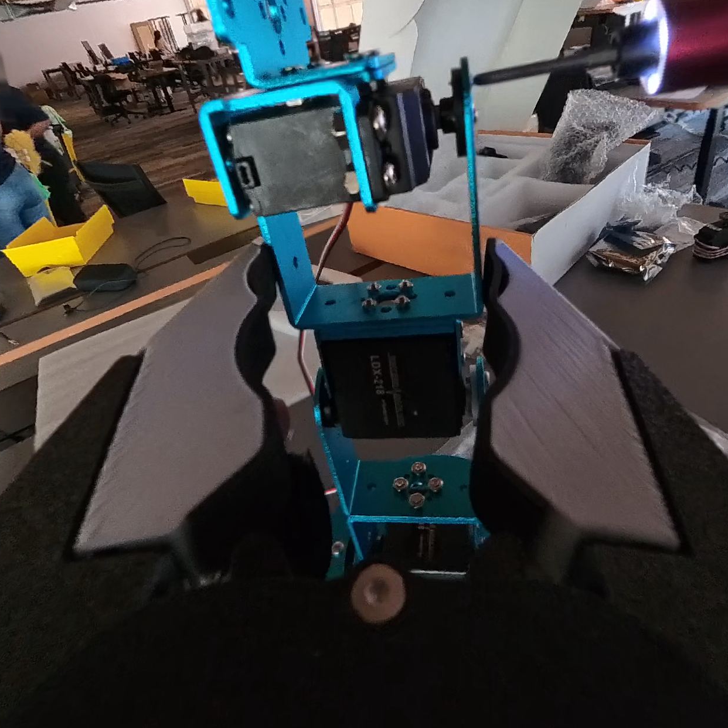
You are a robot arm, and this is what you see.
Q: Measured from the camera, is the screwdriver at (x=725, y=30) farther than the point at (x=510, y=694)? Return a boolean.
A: true
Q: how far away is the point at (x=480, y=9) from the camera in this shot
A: ~535mm
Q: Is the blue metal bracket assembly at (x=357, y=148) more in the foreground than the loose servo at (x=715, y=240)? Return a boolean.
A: true
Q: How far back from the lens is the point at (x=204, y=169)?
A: ~4355mm
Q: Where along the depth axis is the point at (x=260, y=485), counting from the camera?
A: ~74mm
